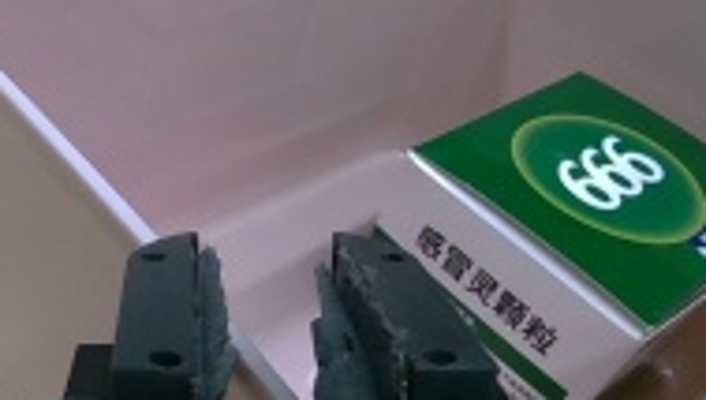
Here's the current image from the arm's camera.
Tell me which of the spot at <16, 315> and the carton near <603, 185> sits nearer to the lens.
the spot at <16, 315>
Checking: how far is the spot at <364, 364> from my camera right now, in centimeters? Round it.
The spot at <364, 364> sits about 9 centimeters away.
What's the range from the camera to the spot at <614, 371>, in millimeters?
About 208 millimeters.
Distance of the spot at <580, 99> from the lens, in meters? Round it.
Around 0.27 meters.
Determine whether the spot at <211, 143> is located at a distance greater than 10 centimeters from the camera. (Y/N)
Y
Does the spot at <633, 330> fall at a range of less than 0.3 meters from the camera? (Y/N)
Y
